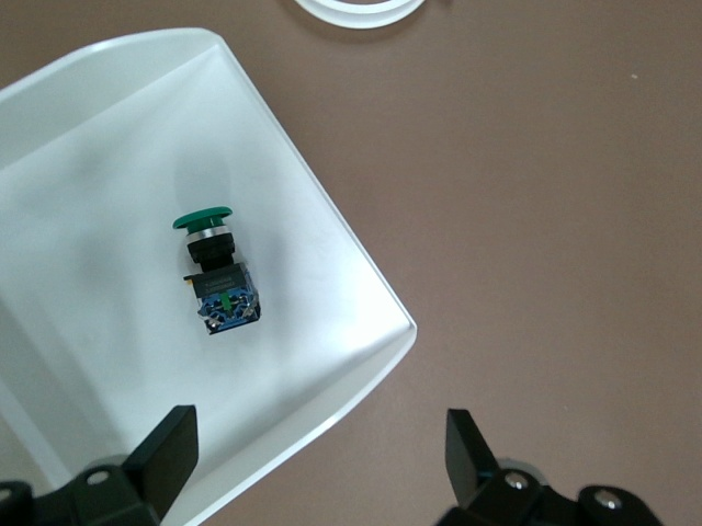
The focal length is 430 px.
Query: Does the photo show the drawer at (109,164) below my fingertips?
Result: no
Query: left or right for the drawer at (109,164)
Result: left
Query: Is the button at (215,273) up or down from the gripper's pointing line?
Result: up
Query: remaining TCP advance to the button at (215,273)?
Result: about 12.5 centimeters
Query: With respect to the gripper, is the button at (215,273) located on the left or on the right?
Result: left
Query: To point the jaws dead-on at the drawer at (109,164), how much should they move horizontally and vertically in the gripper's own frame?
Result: 17.2 centimeters to the left and 11.6 centimeters up
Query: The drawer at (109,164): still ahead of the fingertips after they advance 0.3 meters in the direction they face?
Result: no
